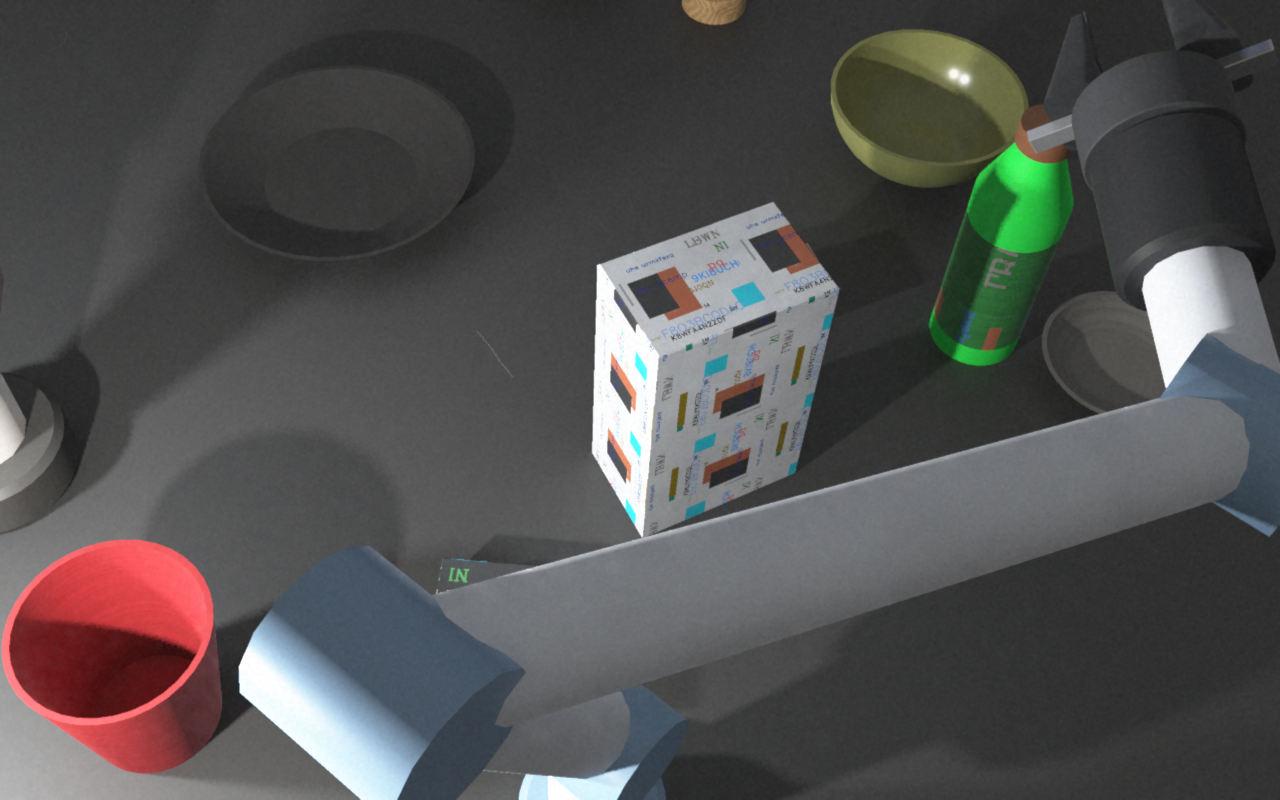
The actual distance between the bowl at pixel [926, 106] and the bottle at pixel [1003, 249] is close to 233 millimetres.
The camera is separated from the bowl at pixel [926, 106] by 977 millimetres.
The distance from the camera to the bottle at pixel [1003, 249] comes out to 777 millimetres.
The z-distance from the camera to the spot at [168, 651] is 721 millimetres.
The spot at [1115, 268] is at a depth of 560 millimetres.
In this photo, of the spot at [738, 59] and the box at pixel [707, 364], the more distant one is the spot at [738, 59].
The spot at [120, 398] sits 818 millimetres from the camera.
